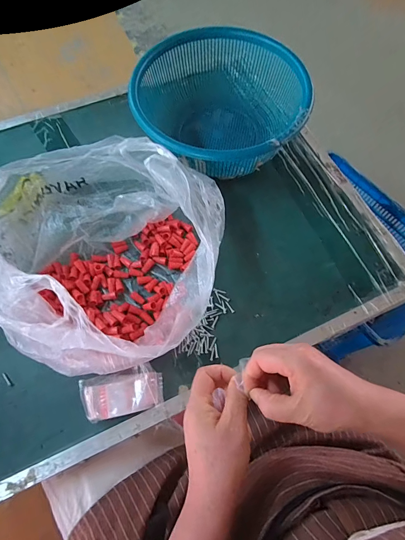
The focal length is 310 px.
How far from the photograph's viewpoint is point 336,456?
0.361 meters

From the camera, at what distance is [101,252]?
0.493 m

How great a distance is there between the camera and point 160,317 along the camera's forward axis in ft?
1.456

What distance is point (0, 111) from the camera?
1731 mm

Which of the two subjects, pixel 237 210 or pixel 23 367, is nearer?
pixel 23 367

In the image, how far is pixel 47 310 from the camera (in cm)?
40.3

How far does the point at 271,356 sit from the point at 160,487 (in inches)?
9.58

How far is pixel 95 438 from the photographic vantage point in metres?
0.403

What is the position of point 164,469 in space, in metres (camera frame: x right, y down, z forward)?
(-0.050, 0.264, 0.415)

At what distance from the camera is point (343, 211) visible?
539 millimetres

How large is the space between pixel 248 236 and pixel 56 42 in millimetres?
2071

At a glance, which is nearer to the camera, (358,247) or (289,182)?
(358,247)

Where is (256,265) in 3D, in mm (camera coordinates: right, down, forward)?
(86, -8, 500)

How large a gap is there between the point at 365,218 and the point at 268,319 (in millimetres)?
249

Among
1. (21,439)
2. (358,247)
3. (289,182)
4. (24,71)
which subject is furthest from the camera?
(24,71)

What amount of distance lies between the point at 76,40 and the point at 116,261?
200.0 cm

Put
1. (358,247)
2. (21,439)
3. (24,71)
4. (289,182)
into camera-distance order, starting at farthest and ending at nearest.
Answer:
1. (24,71)
2. (289,182)
3. (358,247)
4. (21,439)

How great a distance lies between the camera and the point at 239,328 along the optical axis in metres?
0.458

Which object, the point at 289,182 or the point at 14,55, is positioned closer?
the point at 289,182

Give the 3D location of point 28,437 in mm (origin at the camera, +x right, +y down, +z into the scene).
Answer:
(-224, 216, 405)

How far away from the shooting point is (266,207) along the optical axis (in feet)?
1.729

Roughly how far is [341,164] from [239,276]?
834mm

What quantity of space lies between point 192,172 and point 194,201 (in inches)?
2.28
